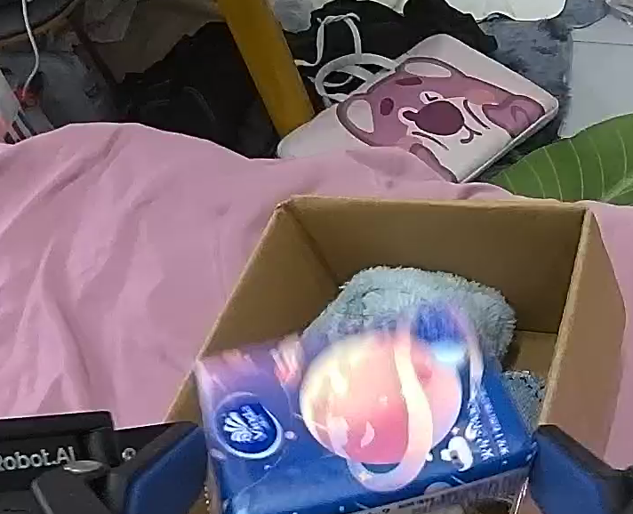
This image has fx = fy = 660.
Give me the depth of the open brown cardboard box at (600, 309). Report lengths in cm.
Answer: It's about 23.8 centimeters away.
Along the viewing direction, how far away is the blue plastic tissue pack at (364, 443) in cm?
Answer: Somewhere near 12.3 centimeters.
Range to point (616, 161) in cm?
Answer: About 95.0 centimeters from the camera.
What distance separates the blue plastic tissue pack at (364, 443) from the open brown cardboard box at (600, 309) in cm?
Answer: My estimate is 15.3 centimeters.
